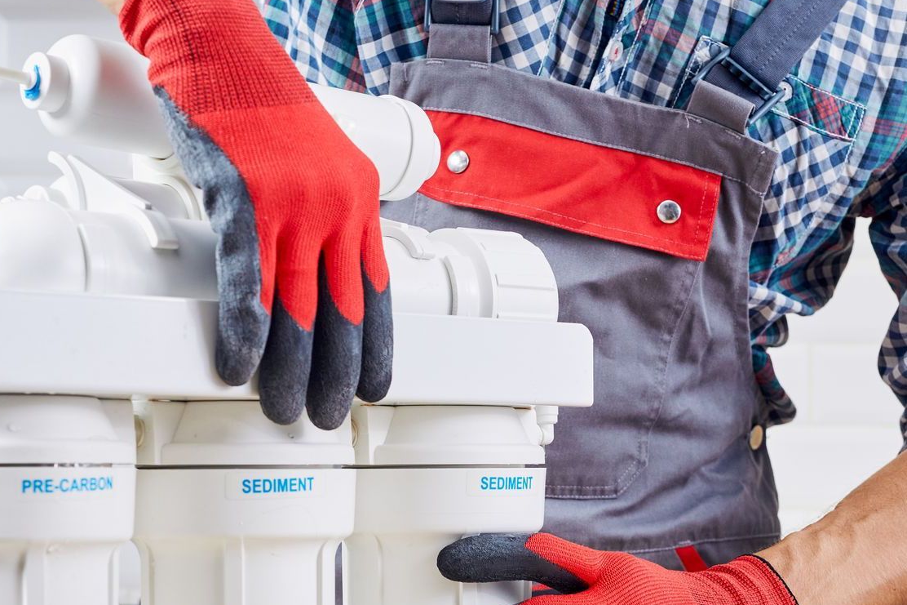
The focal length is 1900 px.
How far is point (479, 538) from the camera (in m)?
0.971
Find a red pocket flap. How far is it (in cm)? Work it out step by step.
Location: (574, 185)
Edge pixels: (444, 153), (714, 217)
Span in the image = √((714 − 444)² + (217 − 153)²) = 277 px
True span ≈ 17.7 cm
Depth = focal length × true span / span in the image = 1900 × 17.7 / 277 = 121.4 cm
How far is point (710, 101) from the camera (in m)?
1.205
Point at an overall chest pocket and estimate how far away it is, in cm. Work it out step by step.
Location: (595, 264)
Edge pixels: (535, 130), (647, 460)
Span in the image = √((647 − 535)² + (460 − 130)²) = 348 px
True span ≈ 22.5 cm
Depth = focal length × true span / span in the image = 1900 × 22.5 / 348 = 122.8 cm
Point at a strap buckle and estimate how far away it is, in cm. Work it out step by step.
Location: (749, 82)
Edge pixels: (710, 57), (780, 103)
Span in the image = √((780 − 710)² + (103 − 57)²) = 84 px
True span ≈ 5.3 cm
Depth = focal length × true span / span in the image = 1900 × 5.3 / 84 = 119.9 cm
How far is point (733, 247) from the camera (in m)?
1.253
